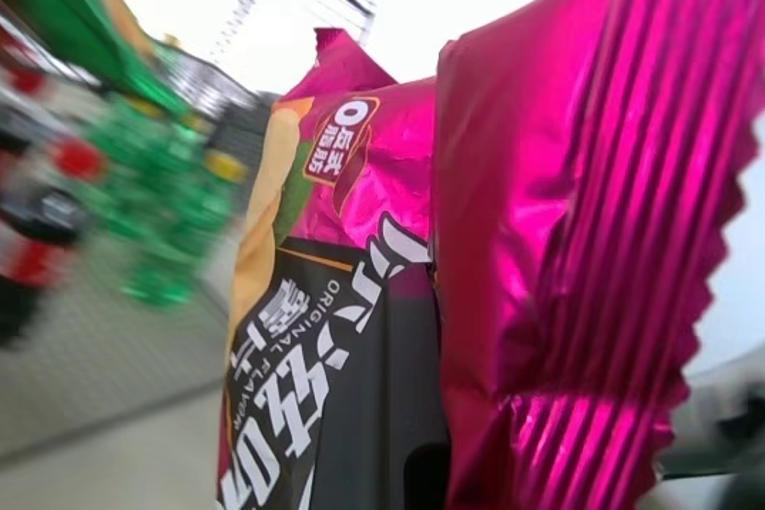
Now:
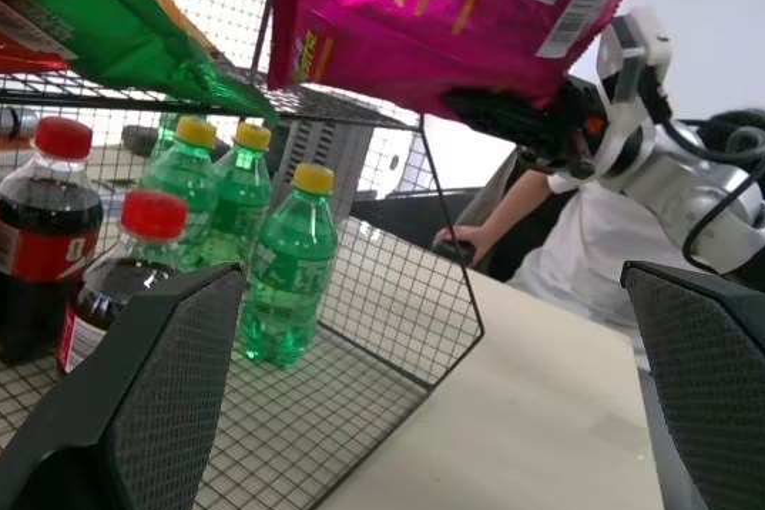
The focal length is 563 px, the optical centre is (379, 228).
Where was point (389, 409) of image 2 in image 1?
hidden
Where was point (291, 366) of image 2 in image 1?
[170, 311]
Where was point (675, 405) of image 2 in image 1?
on the gripper
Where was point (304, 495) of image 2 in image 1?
[140, 402]
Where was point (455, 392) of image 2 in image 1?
hidden
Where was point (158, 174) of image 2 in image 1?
[104, 128]
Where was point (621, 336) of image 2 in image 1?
hidden
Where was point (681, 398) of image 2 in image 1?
on the gripper
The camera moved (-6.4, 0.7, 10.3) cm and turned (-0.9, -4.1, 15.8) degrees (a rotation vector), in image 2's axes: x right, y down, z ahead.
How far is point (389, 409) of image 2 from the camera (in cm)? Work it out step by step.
In image 1: hidden, so can't triangulate
Depth by eye ≈ 42.9 cm
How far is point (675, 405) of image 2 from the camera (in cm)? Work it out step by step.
In image 1: it moves with the camera, so can't triangulate
Depth by eye ≈ 8.6 cm
